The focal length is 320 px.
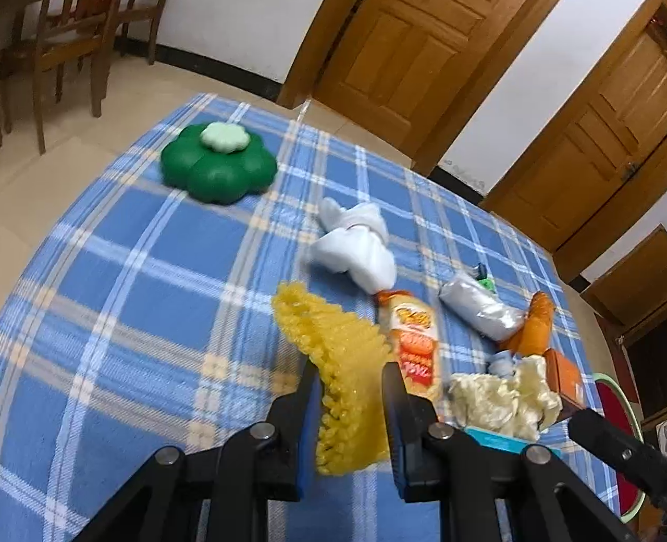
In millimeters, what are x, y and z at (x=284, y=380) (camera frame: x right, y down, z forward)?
(-27, 59, 165)

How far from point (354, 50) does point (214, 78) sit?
0.870m

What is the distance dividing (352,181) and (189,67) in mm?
2005

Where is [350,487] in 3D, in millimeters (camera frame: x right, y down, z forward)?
(7, 111, 138)

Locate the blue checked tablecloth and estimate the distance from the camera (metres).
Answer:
(126,308), 0.151 metres

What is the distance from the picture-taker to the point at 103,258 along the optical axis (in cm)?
16.1

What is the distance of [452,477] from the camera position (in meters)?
0.057

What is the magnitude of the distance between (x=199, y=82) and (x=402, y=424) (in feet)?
6.766

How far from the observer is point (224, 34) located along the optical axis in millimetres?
1430

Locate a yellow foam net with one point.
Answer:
(345,355)

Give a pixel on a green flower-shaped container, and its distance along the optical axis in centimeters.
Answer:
[218,162], 21.5 centimeters

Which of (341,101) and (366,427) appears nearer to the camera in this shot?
(366,427)

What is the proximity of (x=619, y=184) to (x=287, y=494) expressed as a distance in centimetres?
258.7

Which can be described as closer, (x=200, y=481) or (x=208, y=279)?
(x=200, y=481)

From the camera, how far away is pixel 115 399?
120 mm

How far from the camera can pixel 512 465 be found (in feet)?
0.199

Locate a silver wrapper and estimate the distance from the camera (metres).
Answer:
(481, 306), 0.233 metres

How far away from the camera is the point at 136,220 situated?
187 millimetres

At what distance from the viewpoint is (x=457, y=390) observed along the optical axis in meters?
0.187

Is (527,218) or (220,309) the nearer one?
(220,309)

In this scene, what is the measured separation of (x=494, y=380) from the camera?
0.179 metres
